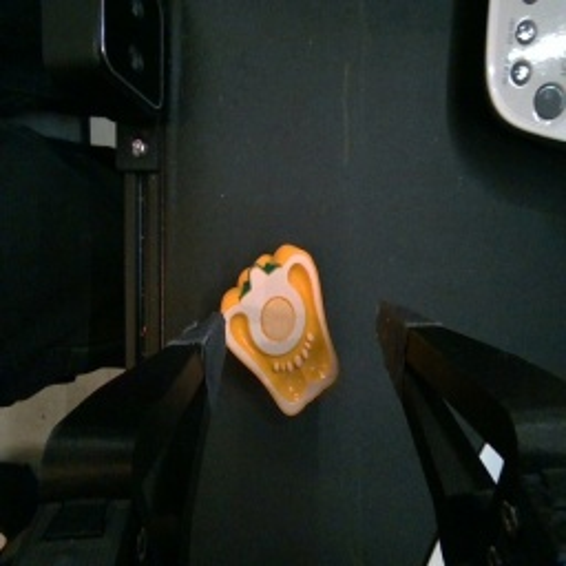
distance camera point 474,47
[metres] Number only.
0.205

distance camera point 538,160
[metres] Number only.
0.207

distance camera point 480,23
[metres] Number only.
0.205

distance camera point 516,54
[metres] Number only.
0.179

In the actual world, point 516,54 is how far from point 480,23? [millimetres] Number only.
37

